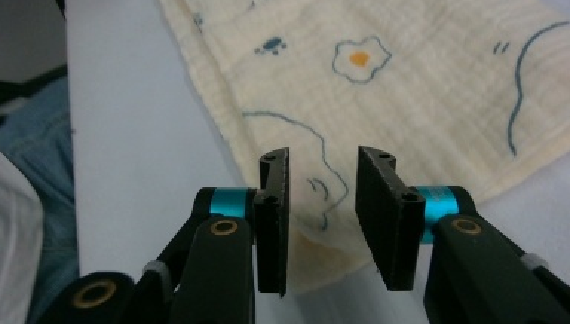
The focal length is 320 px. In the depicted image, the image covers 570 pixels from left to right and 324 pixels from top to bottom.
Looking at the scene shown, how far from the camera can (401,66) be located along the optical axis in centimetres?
14.9

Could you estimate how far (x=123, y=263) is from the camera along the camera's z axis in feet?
0.43

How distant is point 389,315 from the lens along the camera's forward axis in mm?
100

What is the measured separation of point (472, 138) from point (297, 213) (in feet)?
0.24

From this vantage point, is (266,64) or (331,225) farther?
(266,64)

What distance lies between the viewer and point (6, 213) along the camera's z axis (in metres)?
0.25

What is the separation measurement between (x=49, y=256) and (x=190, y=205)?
0.19 meters

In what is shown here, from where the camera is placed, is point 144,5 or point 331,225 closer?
point 331,225

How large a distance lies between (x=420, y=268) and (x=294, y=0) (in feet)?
0.55

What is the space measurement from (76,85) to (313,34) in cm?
15.3

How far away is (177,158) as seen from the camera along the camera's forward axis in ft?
0.51

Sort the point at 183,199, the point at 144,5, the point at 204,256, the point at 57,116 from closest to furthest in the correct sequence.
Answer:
1. the point at 204,256
2. the point at 183,199
3. the point at 144,5
4. the point at 57,116

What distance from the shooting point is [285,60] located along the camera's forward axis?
170 mm

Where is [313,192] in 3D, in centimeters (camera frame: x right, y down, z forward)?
(1.1, 1.2, 12.8)

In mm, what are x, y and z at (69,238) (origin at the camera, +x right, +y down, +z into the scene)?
(-177, 63, 266)

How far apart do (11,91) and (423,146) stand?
5.437 ft

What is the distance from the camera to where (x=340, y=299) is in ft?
0.35

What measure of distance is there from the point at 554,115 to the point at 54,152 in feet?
1.20

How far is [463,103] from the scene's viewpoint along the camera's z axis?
0.13 m

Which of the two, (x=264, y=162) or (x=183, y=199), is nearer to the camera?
(x=264, y=162)

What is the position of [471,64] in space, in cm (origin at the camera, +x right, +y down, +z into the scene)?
(8.2, -4.3, 14.0)

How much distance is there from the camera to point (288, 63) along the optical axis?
0.553 ft

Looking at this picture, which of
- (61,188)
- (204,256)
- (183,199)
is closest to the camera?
(204,256)
